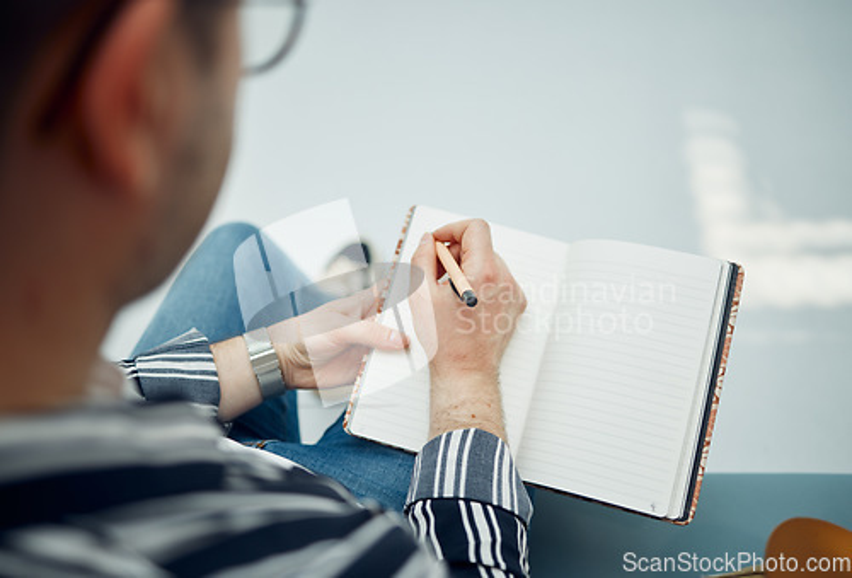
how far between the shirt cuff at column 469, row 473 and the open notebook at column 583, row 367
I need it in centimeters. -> 15.2 centimeters
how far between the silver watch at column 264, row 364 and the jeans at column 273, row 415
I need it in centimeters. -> 11.4 centimeters
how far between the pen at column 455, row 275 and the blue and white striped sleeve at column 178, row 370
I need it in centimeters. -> 25.5 centimeters
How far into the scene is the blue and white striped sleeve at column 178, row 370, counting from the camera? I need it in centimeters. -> 64.8 centimeters
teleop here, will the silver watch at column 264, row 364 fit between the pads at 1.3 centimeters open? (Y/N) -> N
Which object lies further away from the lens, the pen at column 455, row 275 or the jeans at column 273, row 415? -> the jeans
